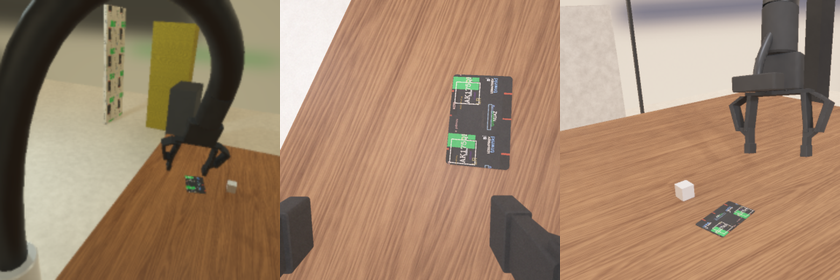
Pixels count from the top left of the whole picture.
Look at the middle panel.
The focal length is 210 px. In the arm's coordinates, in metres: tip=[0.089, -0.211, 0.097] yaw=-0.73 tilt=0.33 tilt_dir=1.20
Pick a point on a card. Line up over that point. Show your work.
Card: at (480, 121)
Going straight down, the gripper lands at: (423, 202)
Gap right in the image ~ 0.053 m
Gap up in the image ~ 0.070 m
Image right, in the arm's axes = (cos(yaw), sin(yaw)) = (cos(-0.73), sin(-0.73)) = (0.745, -0.667)
Image up, in the arm's axes = (-sin(yaw), cos(yaw)) = (0.667, 0.745)
Move = gap right * image right + gap up * image up = 0.053 * (0.745, -0.667) + 0.070 * (0.667, 0.745) = (0.086, 0.017) m
Target = tip + move = (0.089, -0.211) + (0.086, 0.017) = (0.175, -0.194) m
Distance to move = sqrt(0.086**2 + 0.017**2) = 0.088 m
Lined up before the move (within 0.02 m)? 0.088 >= 0.02, so no
